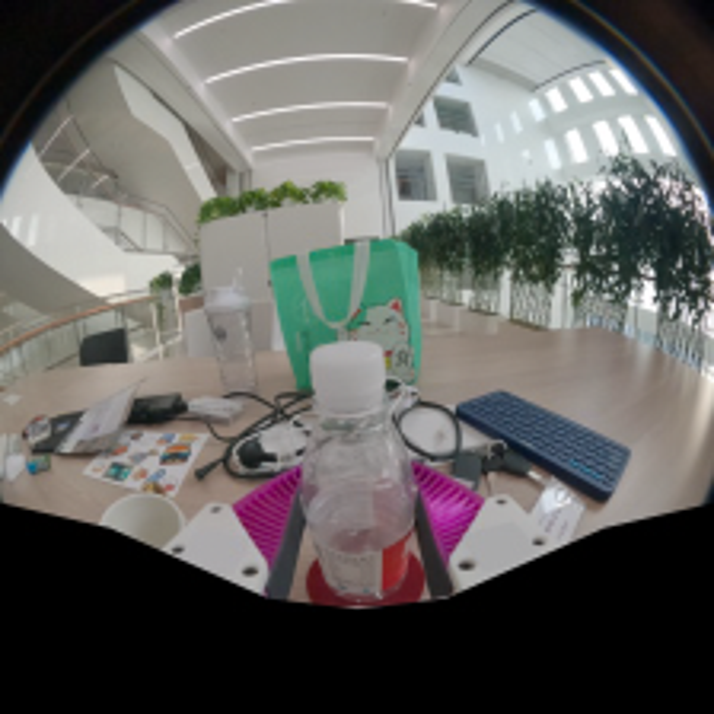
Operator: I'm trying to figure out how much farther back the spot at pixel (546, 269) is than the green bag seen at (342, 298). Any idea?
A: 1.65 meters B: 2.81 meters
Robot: A
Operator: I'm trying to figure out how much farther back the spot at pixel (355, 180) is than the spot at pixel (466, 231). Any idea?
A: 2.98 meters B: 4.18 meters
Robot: A
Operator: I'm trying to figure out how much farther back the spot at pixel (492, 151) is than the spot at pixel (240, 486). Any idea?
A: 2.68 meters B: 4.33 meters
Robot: B
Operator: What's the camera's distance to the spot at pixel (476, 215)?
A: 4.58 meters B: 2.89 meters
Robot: B
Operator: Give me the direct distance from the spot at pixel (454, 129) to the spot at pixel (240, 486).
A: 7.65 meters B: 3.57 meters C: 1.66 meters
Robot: A
